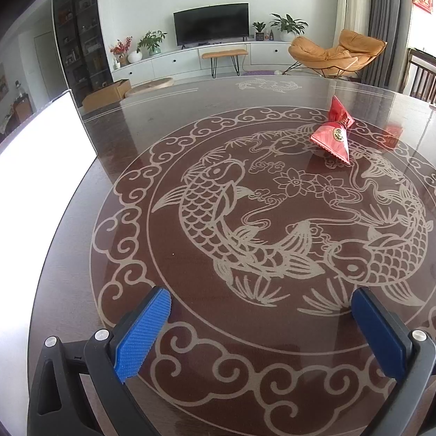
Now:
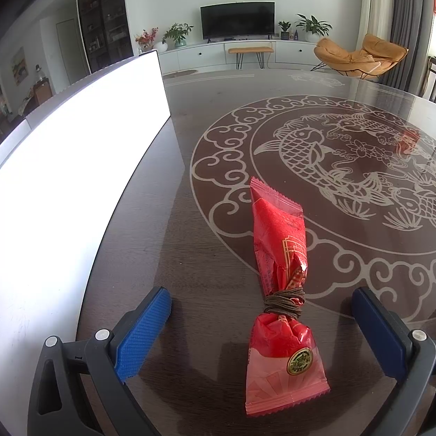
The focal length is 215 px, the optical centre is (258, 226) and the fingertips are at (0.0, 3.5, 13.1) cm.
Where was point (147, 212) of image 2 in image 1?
[57, 287]
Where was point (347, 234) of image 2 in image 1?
[237, 332]
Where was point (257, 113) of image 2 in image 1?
[176, 145]
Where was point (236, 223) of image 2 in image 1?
[120, 310]
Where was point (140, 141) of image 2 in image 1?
[57, 201]
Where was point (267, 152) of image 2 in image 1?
[166, 206]
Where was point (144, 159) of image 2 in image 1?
[63, 217]
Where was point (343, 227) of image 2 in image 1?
[233, 322]
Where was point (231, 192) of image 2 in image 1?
[118, 270]
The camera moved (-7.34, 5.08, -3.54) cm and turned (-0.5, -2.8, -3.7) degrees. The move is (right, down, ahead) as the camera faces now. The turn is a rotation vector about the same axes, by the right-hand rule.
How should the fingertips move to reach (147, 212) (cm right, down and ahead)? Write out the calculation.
Same point in image 1: (57, 287)
Lens distortion: too large to triangulate
Depth by eye: about 15.9 cm
Right of the camera: about -9.1 cm
Down from the camera: about -1.2 cm
Offset = (right, down, depth) - fingertips = (-9.1, -1.2, 15.9) - (0.0, 3.5, 13.1) = (-9.1, -4.7, 2.8) cm
Between the fingers? no
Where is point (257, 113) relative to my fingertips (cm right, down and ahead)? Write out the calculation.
Same point in image 1: (176, 145)
Lens distortion: too large to triangulate
Depth by eye: about 25.5 cm
Right of the camera: about -0.2 cm
Down from the camera: about -14.9 cm
Offset = (right, down, depth) - fingertips = (-0.2, -14.9, 25.5) - (0.0, 3.5, 13.1) = (-0.2, -18.4, 12.4) cm
Between the fingers? no
